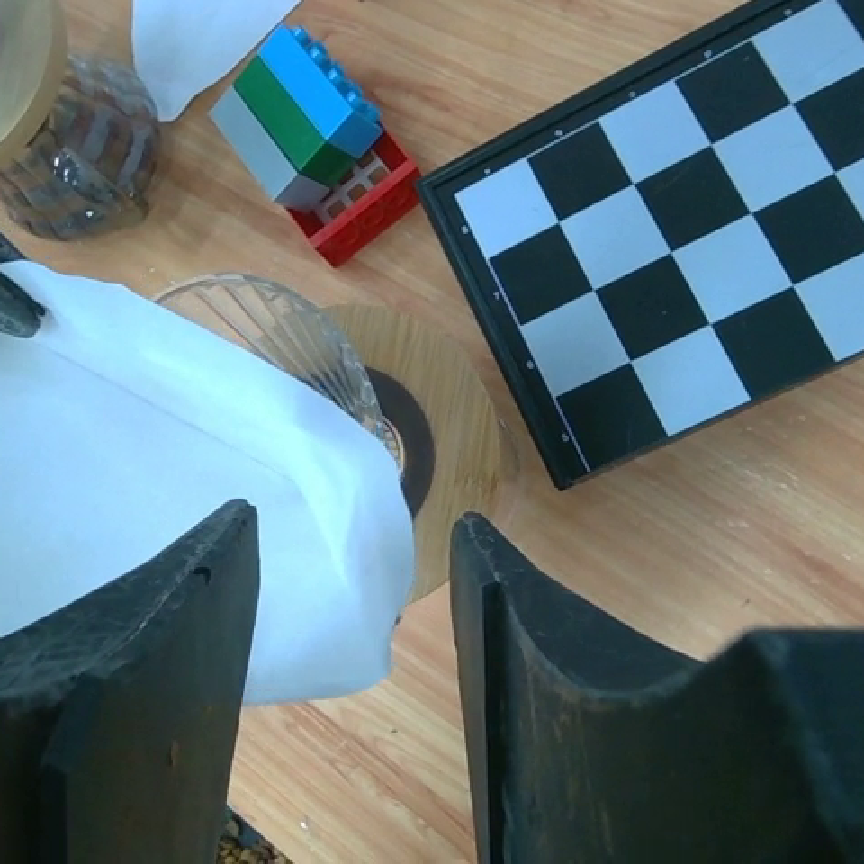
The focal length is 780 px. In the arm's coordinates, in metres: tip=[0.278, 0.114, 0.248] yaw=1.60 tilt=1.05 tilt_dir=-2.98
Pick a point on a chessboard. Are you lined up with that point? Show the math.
Chessboard: at (848, 162)
Where the gripper would land if it went straight down: (358, 521)
Offset right in the image ≈ 0.157 m
Offset up in the image ≈ 0.150 m
Image right, in the arm's axes = (cos(yaw), sin(yaw)) = (cos(1.60), sin(1.60)) = (-0.029, 1.000)
Image up, in the arm's axes = (-sin(yaw), cos(yaw)) = (-1.000, -0.029)
Move = offset right * image right + offset up * image up = 0.157 * (-0.029, 1.000) + 0.150 * (-1.000, -0.029) = (-0.155, 0.153) m
New position = tip + move = (0.278, 0.114) + (-0.155, 0.153) = (0.123, 0.267) m
Distance to move = sqrt((-0.155)^2 + 0.153^2) = 0.218 m
Lined up (within 0.02 m)? 0.218 >= 0.02, so no
